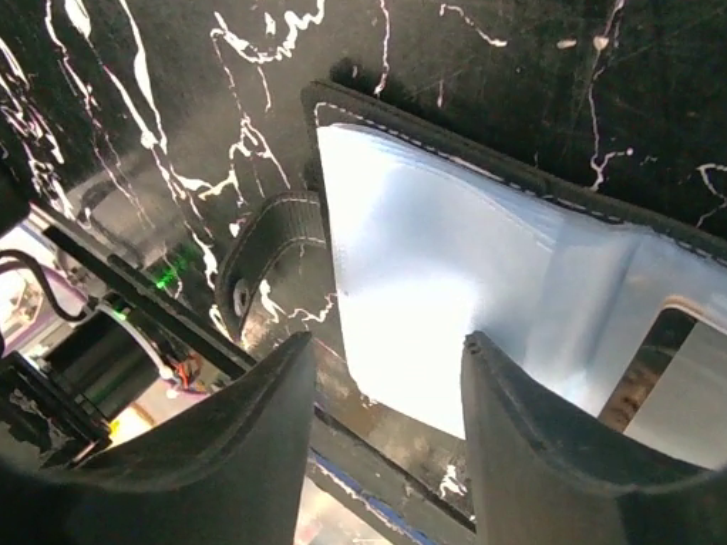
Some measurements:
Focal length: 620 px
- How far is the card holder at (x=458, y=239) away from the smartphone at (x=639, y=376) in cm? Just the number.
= 4.4
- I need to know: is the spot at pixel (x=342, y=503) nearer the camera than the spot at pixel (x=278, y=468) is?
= no
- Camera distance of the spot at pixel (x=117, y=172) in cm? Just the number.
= 26.6
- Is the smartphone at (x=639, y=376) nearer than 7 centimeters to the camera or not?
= no
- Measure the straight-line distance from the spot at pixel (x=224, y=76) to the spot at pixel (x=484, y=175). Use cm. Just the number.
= 8.2
